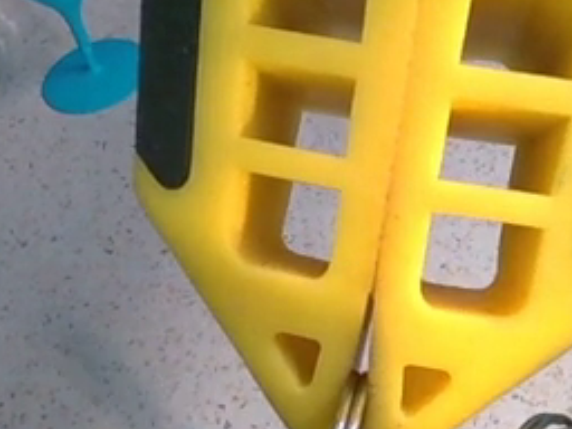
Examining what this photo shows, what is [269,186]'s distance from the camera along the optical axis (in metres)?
0.092

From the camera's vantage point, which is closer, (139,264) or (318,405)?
(318,405)

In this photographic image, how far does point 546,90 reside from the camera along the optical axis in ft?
0.247

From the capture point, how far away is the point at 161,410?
39.7 cm

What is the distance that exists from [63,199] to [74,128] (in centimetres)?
6.2

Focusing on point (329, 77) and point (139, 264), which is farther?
point (139, 264)

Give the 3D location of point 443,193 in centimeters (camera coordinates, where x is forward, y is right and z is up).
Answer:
(8.1, 1.4, 0.2)

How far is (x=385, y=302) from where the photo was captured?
0.086m

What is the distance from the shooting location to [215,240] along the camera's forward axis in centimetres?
8.7

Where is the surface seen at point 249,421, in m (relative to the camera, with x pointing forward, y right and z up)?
(0.385, -0.016, -0.090)

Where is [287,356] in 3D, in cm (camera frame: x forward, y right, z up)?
(9.1, 0.0, -1.5)

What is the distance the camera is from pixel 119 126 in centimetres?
53.6

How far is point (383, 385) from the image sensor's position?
0.089 meters

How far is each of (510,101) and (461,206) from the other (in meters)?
0.011

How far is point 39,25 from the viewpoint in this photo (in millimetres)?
629

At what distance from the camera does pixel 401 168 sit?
0.265 ft

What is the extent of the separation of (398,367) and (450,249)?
34.5cm

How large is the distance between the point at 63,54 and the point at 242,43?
54.6 cm

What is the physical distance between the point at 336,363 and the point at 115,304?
1.203 feet

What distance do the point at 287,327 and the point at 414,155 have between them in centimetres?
2.2
